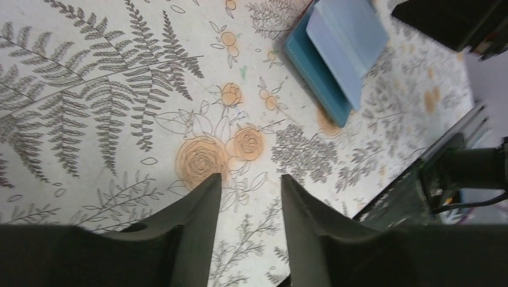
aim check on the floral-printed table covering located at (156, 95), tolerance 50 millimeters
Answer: no
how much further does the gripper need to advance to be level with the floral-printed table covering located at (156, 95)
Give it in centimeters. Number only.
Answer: 4.7
